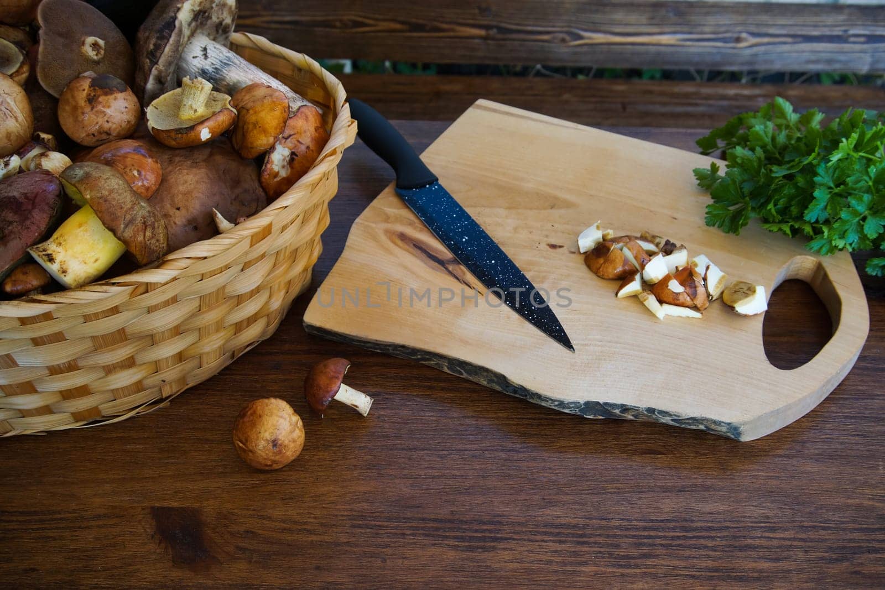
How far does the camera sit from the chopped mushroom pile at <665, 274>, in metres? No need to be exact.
0.83 m
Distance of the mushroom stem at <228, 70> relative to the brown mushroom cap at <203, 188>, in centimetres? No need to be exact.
13 cm
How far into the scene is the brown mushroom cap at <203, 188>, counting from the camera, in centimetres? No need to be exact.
74 cm
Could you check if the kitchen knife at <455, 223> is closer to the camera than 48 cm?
No
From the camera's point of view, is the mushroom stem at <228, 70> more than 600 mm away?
Yes
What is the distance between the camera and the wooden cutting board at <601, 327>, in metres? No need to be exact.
0.81 m
